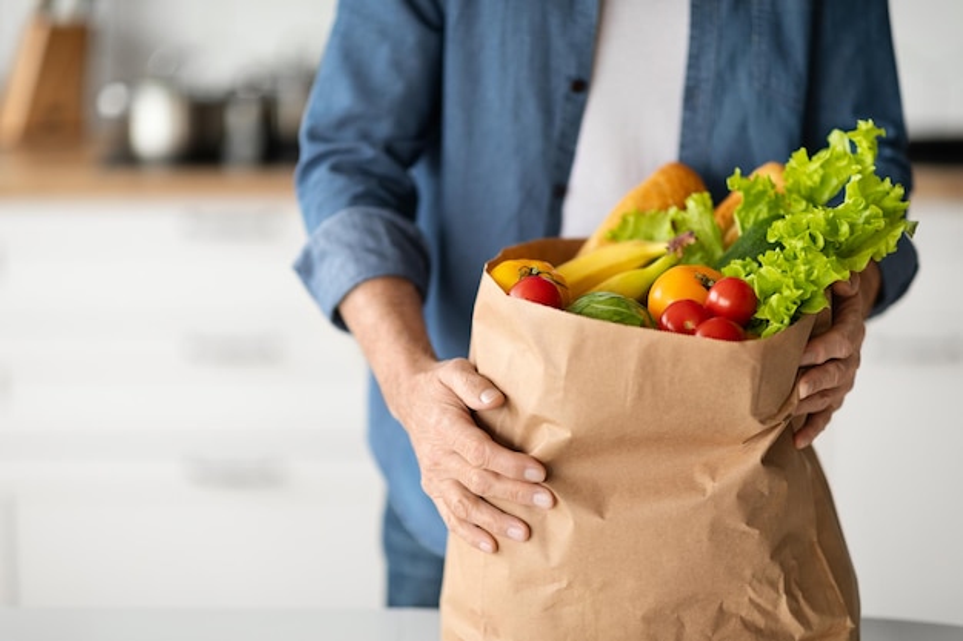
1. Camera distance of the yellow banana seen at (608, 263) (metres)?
1.798 m, roughly.
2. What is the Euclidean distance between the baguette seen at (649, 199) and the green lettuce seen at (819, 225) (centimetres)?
They're about 30.6 cm apart.
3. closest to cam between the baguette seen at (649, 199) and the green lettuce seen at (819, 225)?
Closer: the green lettuce
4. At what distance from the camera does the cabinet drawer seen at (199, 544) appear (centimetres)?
Around 349.8 cm.
